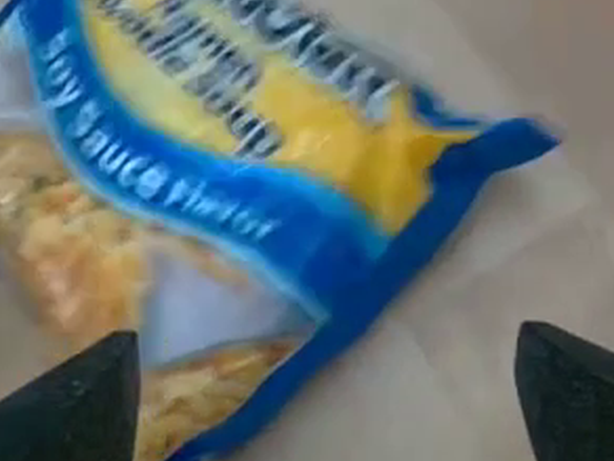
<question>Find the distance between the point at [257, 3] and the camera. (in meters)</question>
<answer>0.152 meters</answer>
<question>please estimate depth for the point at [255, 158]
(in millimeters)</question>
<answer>137 millimeters</answer>
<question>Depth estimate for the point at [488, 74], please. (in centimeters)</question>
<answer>15.2 centimeters</answer>
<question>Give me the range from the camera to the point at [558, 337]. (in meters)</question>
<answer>0.098 meters</answer>
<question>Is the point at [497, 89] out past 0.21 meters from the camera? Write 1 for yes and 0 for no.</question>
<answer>0</answer>
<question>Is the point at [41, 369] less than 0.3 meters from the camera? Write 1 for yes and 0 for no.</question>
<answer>1</answer>
